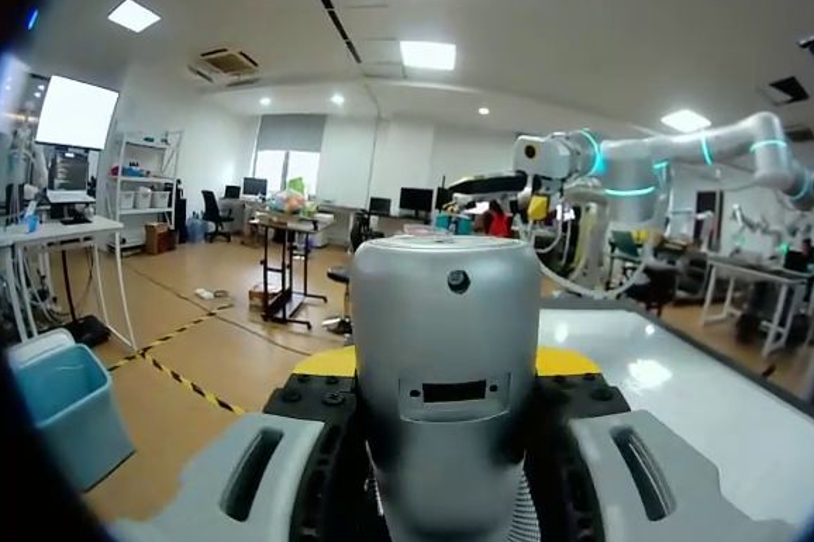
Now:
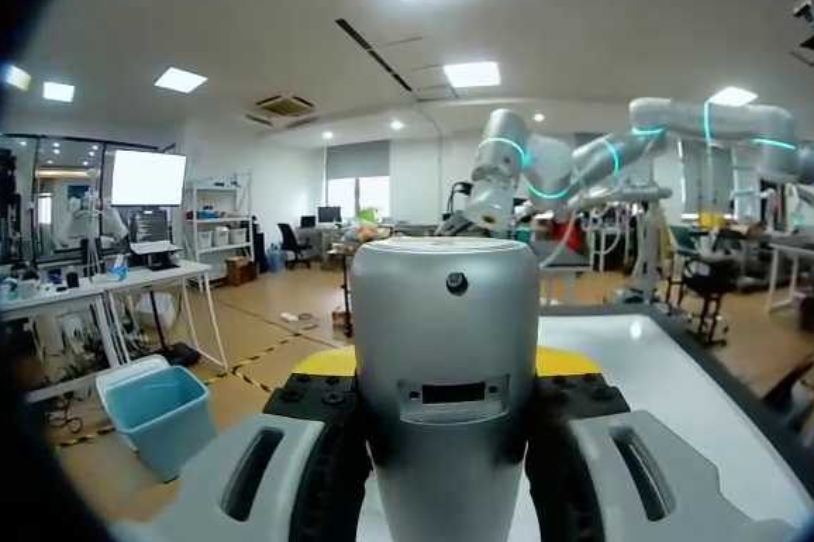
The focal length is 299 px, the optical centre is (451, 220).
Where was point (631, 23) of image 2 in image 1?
[605, 31]
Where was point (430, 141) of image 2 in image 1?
[368, 121]
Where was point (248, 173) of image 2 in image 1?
[179, 132]
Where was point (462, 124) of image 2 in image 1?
[404, 107]
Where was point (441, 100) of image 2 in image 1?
[388, 78]
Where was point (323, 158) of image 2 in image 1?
[256, 126]
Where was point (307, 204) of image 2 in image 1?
[233, 174]
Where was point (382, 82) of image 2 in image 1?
[334, 49]
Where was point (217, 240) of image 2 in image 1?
[139, 201]
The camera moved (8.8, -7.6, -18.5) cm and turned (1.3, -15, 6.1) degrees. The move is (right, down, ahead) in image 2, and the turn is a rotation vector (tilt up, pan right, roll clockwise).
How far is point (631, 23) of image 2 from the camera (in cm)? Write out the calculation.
In image 1: (605, 31)
Lens distortion: too large to triangulate
Depth ≈ 179.0 cm
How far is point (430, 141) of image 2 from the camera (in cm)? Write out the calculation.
In image 1: (368, 121)
Lens distortion: small
Without the rotation = (368, 121) rotated by (-1.3, 15, -6.1) degrees = (439, 137)
Shift in x = 439 - 430 = 9 px, too small to triangulate
Depth ≈ 508.0 cm
